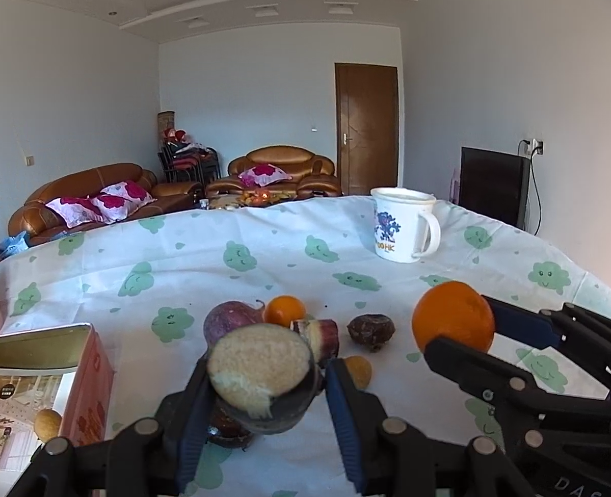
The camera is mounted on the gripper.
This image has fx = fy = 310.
Q1. Need depth of the spot at (x=216, y=102) from the camera. Use centimeters.
A1. 404.6 cm

Q2. Need depth of the spot at (x=132, y=329) from the camera. Use centimeters.
A2. 26.7 cm

Q3. Need depth of the spot at (x=339, y=296) from the camera. Use centimeters.
A3. 33.8 cm

Q4. Need depth of the spot at (x=157, y=192) from the camera. Use centimeters.
A4. 320.6 cm

Q5. Need depth of the spot at (x=119, y=240) from the camera. Use centimeters.
A5. 39.2 cm

Q6. Need depth of the spot at (x=158, y=463) from the camera. Use centimeters.
A6. 5.7 cm

Q7. Along the viewing direction, how far away is the spot at (x=105, y=56)? Use centimeters.
A7. 267.7 cm

Q8. So how far is the spot at (x=157, y=192) from the spot at (x=105, y=56)? Use centimeters.
A8. 197.7 cm

